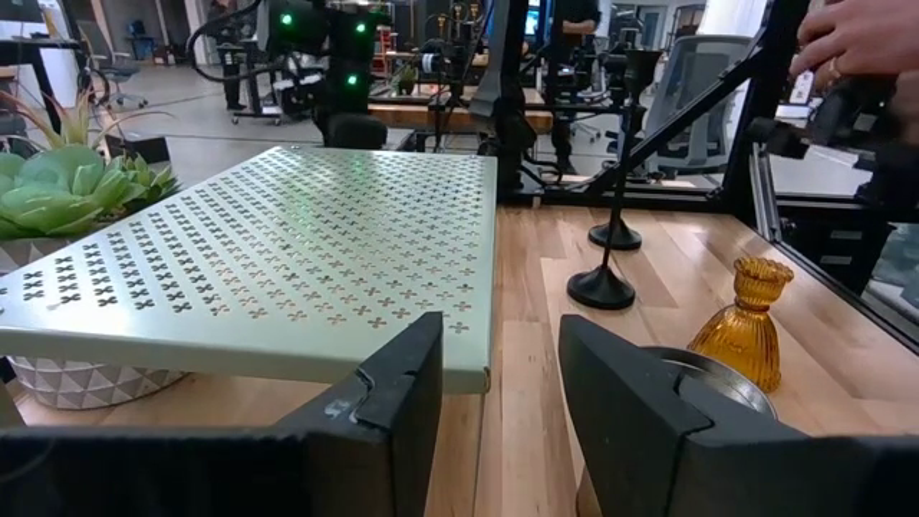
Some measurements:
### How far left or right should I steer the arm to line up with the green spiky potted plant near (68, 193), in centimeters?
left 25.4 cm

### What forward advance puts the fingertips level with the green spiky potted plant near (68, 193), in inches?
7.2 in

